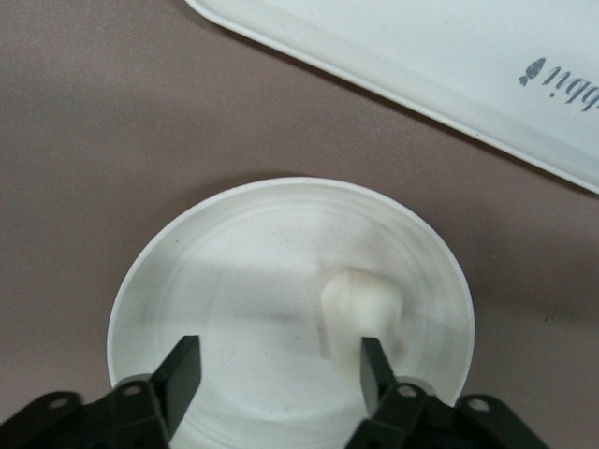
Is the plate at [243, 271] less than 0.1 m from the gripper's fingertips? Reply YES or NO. YES
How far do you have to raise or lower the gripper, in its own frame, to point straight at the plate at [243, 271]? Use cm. up: 3.5 cm
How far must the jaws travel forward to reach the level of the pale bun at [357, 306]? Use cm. 4.0 cm
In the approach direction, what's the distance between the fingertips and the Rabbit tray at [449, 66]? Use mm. 31 mm
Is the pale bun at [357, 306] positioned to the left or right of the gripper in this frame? right
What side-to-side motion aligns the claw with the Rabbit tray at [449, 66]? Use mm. right: 85 mm
